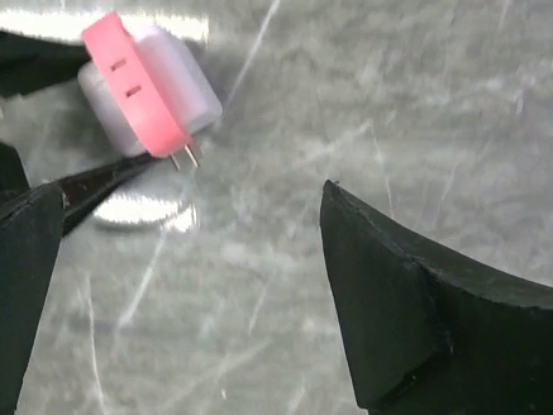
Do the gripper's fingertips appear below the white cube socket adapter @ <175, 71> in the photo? Yes.
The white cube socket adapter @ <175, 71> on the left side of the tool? Yes.
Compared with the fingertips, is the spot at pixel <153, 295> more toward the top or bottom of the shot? Bottom.
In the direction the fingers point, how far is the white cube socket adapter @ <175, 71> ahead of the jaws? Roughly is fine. 11 centimeters.
